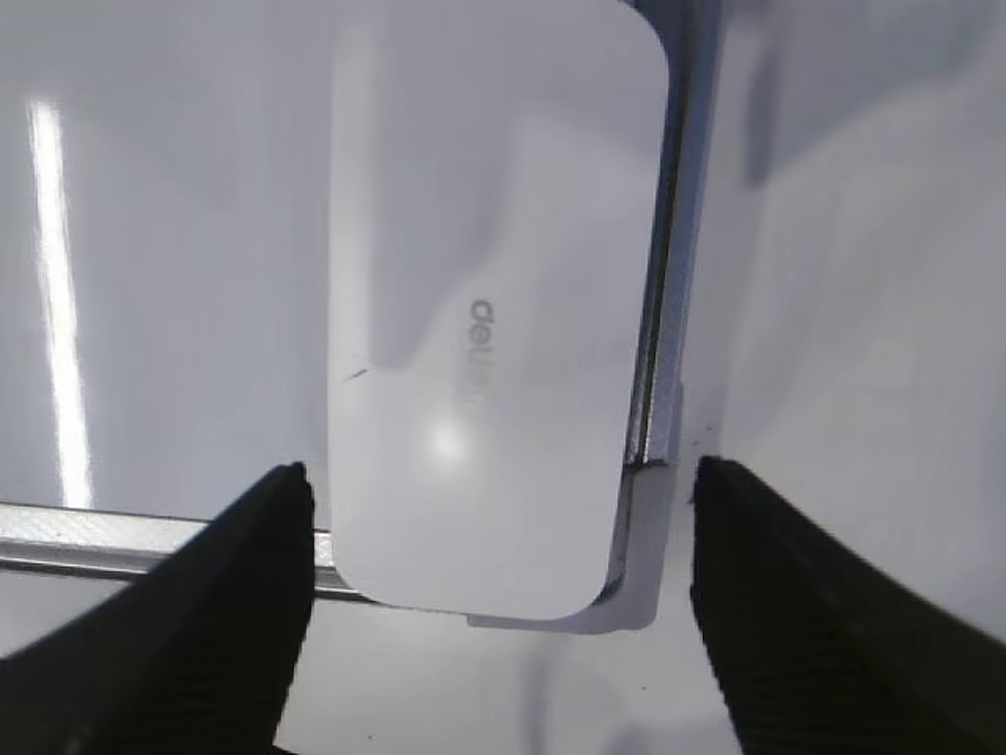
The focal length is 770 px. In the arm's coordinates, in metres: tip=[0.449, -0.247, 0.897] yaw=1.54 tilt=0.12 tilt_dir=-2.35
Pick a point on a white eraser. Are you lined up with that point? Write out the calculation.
White eraser: at (489, 301)
Spot straight below the gripper: (512, 413)
Error right in the image ≈ -0.005 m
Error up in the image ≈ 0.023 m
Image right, in the arm's axes = (cos(yaw), sin(yaw)) = (cos(1.54), sin(1.54)) = (0.031, 1.000)
Image up, in the arm's axes = (-sin(yaw), cos(yaw)) = (-1.000, 0.031)
Move = error right · image right + error up · image up = -0.005 · (0.031, 1.000) + 0.023 · (-1.000, 0.031) = (-0.023, -0.004) m
Target = tip + move = (0.449, -0.247) + (-0.023, -0.004) = (0.426, -0.251) m
Length of the move = √((-0.023)² + (-0.004)²) = 0.023 m
Lined up (within 0.02 m)? 0.023 ≥ 0.02, so no
